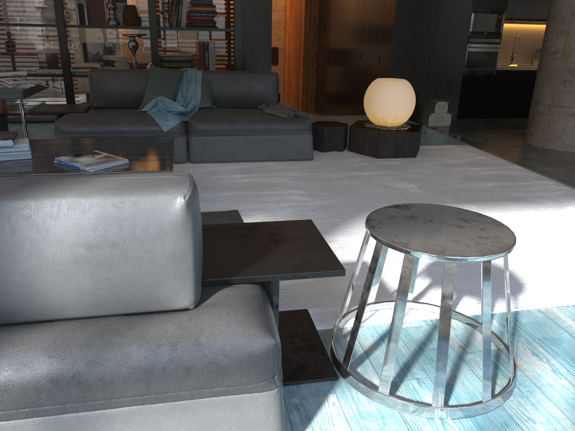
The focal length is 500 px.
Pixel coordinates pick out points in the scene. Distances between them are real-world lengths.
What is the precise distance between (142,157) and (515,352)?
86.4 inches

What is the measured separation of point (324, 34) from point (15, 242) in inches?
338

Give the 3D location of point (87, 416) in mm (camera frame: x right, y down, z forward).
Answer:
(-449, 451, 1120)

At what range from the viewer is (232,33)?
6198 millimetres

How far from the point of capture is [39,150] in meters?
3.03

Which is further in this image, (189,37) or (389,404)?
(189,37)

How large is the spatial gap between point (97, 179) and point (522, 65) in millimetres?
10797

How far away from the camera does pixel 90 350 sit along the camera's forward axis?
1106mm

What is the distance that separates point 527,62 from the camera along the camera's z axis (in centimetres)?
1040

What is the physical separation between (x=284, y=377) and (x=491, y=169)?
318cm

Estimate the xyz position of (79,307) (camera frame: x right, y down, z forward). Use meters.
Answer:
(-0.49, 0.22, 1.18)

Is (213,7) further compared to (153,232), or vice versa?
(213,7)

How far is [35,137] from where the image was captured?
16.0ft

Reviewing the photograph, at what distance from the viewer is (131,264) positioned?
3.82 feet

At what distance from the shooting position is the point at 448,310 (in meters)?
1.38

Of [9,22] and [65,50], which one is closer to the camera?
[65,50]

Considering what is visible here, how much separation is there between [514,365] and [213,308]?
1.03 m

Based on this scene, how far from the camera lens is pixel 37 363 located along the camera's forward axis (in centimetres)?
108

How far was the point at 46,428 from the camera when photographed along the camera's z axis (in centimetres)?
111

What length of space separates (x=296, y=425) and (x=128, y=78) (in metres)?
3.66

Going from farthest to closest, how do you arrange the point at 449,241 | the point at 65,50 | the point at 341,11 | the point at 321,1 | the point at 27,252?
1. the point at 321,1
2. the point at 341,11
3. the point at 65,50
4. the point at 449,241
5. the point at 27,252

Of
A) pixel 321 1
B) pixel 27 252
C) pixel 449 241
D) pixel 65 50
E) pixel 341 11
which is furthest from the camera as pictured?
pixel 321 1

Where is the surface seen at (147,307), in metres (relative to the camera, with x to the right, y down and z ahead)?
(-0.35, 0.23, 1.23)
